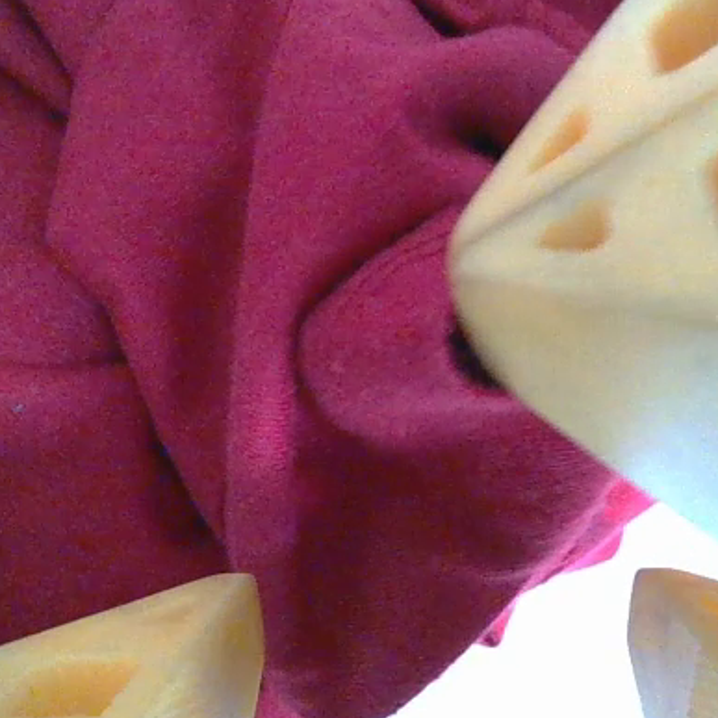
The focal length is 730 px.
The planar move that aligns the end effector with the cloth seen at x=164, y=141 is five centimetres left and five centimetres up.
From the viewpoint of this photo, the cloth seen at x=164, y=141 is fourteen centimetres away.
